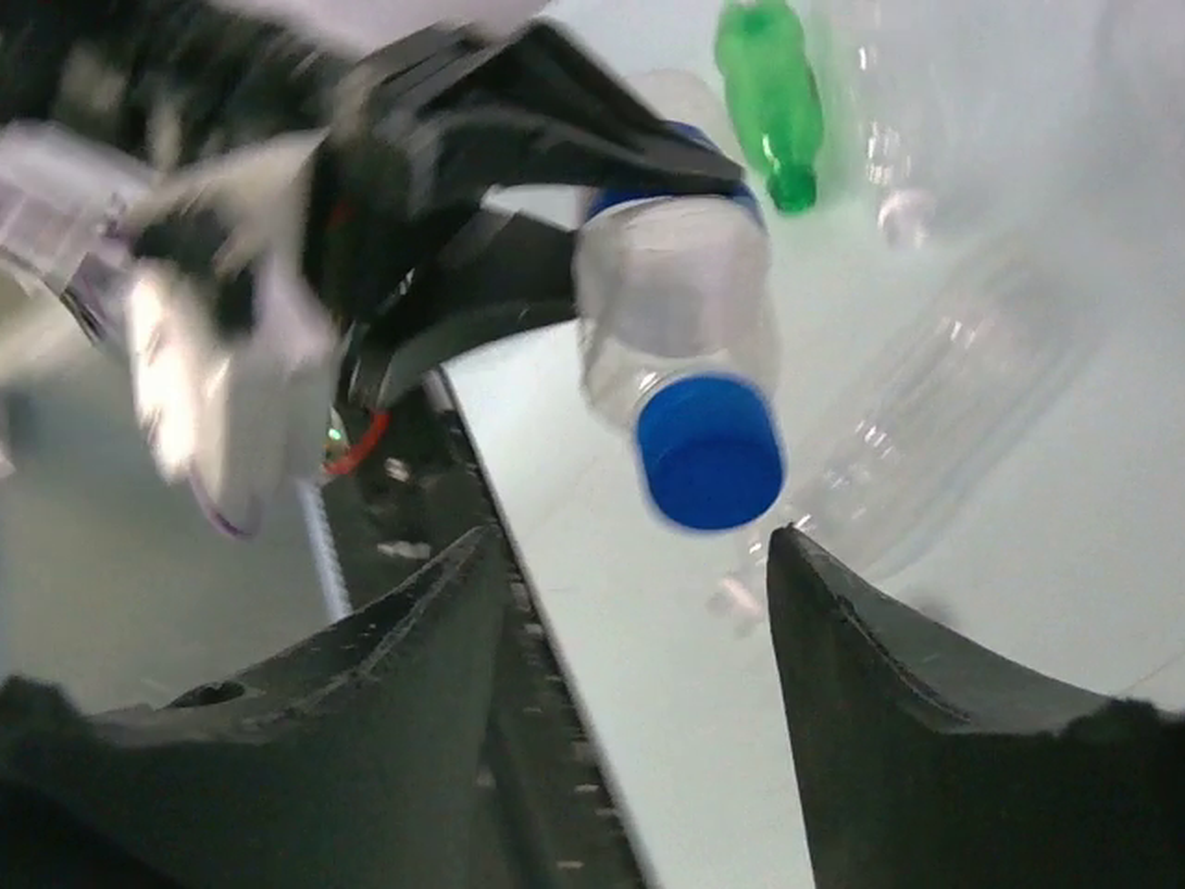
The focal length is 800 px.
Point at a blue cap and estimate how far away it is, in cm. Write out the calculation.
Location: (708, 445)
Endpoints: (691, 377), (728, 527)
Size in the image = √((728 − 691)² + (527 − 377)²) = 154 px
True size ≈ 3.2 cm
Distance from the camera = focal length × true size ÷ size in the image = 800 × 3.2 ÷ 154 = 16.6 cm
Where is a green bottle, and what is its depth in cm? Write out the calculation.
Location: (763, 63)
Endpoints: (730, 114), (817, 94)
Size in the image = √((817 − 730)² + (114 − 94)²) = 89 px
True size ≈ 5.6 cm
Distance from the camera = focal length × true size ÷ size in the image = 800 × 5.6 ÷ 89 = 50.3 cm
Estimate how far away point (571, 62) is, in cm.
23.7
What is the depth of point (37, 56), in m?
0.19
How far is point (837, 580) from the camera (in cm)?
11.1
